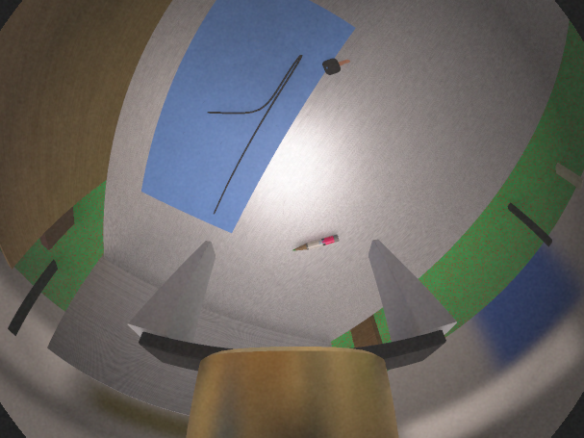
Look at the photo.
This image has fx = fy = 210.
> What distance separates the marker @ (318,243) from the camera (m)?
That's 0.440 metres.
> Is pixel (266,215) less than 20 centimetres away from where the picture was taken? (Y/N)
N
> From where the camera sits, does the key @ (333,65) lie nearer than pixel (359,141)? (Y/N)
Y
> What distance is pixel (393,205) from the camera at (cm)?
It's roughly 41.6 centimetres from the lens.
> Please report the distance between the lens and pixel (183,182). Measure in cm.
36.1 centimetres, roughly.
